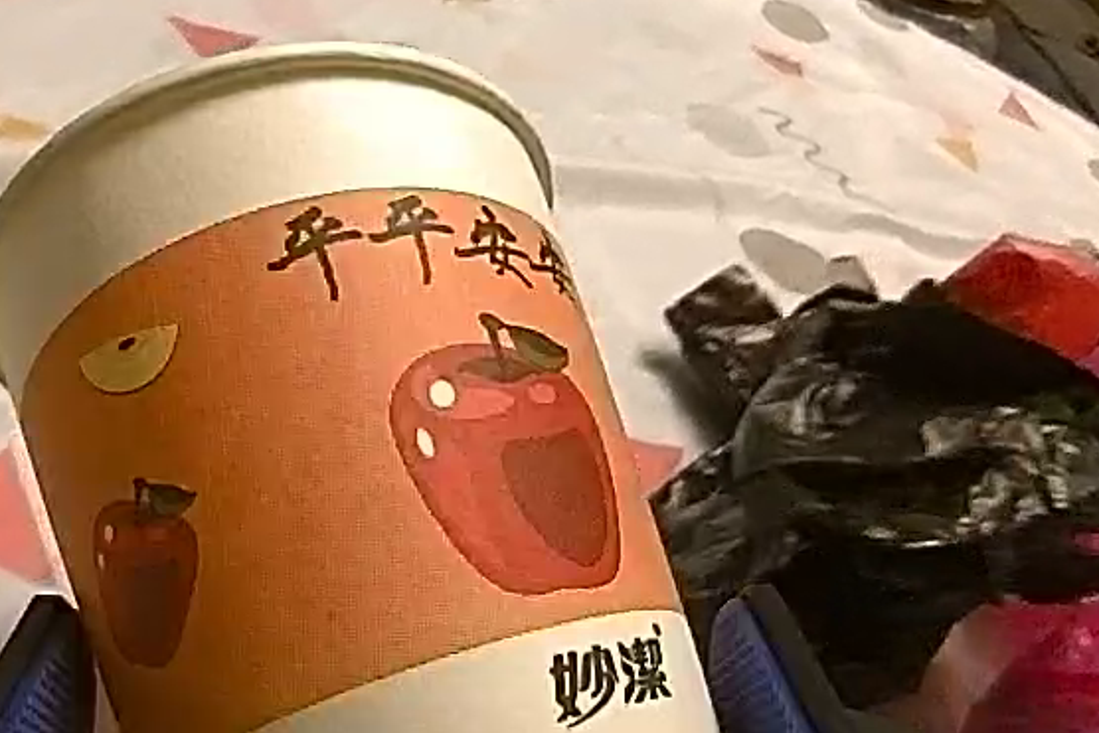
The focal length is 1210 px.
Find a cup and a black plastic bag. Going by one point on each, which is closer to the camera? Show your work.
Cup: pixel (281, 332), depth ≈ 10.1 cm
Black plastic bag: pixel (908, 465), depth ≈ 15.8 cm
Compare the depths: 10.1 < 15.8
Closer: cup
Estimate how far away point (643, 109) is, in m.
0.38
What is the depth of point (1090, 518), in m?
0.15
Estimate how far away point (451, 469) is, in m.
0.10
